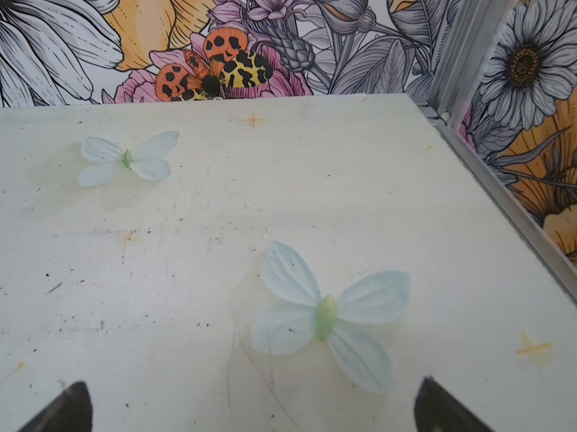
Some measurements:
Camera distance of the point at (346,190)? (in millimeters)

Somewhere near 298 millimeters.

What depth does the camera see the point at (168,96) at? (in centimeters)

Looks like 42.6 centimeters.

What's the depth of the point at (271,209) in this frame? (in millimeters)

The depth is 276 millimeters.

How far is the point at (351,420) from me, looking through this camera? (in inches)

The depth is 7.0 inches.

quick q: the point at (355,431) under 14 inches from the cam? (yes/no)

yes

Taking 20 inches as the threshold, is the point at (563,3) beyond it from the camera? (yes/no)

no

